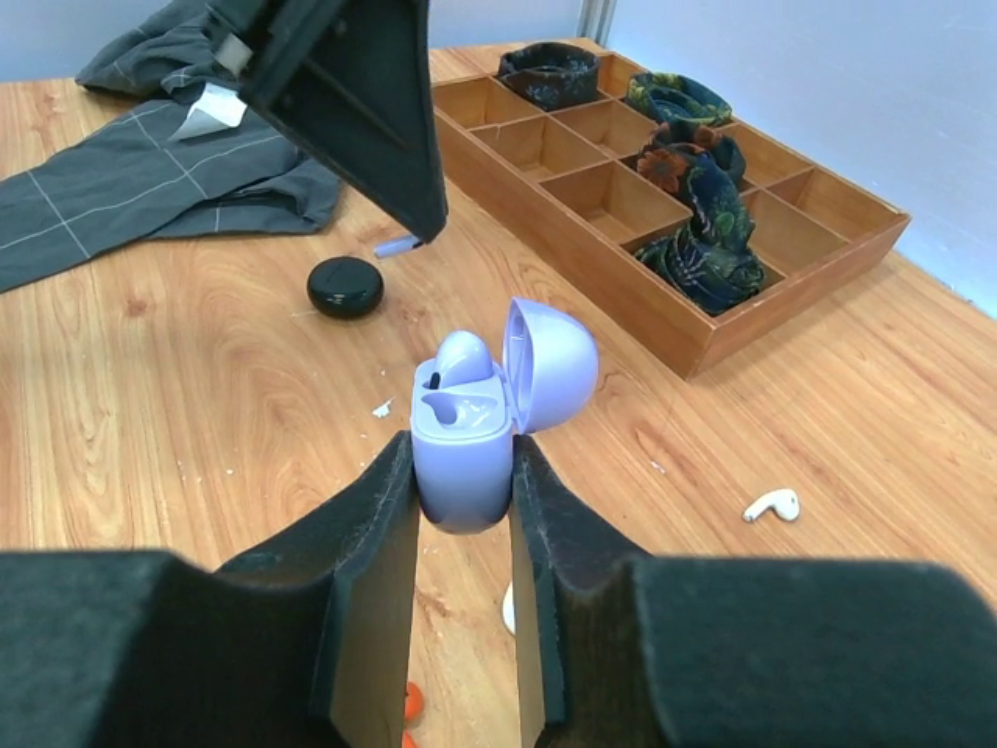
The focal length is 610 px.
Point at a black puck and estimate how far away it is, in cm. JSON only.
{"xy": [345, 284], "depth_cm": 38.8}
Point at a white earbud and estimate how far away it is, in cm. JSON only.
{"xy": [784, 499], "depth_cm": 33.2}
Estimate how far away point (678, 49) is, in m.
0.718
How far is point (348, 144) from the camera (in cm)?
21.9
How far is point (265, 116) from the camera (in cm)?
19.8
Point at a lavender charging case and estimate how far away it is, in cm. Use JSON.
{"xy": [465, 424], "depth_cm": 11.9}
